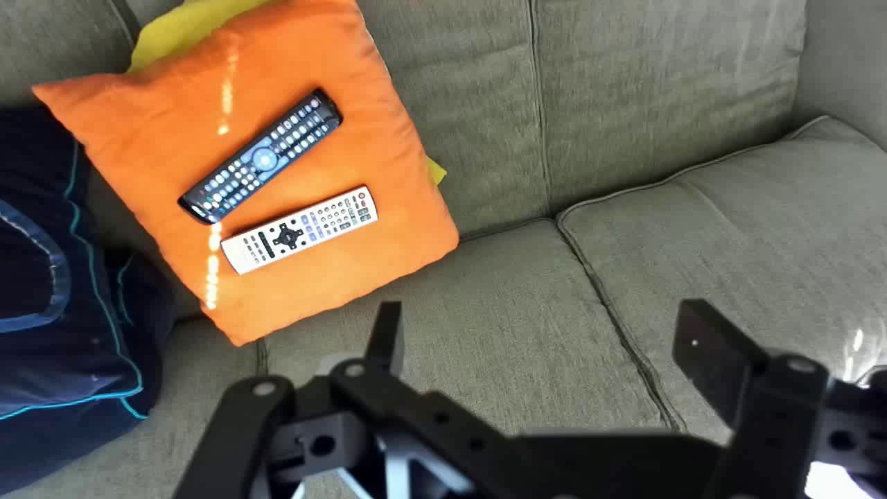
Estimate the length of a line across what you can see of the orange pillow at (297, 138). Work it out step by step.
Physical size ≈ 36.0 cm
Opposite edges: (139, 222), (393, 88)
Size in the image = √((393 − 139)² + (222 − 88)²) = 287 px
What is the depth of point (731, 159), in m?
1.016
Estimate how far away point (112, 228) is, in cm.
78.0
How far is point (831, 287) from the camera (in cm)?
77.7
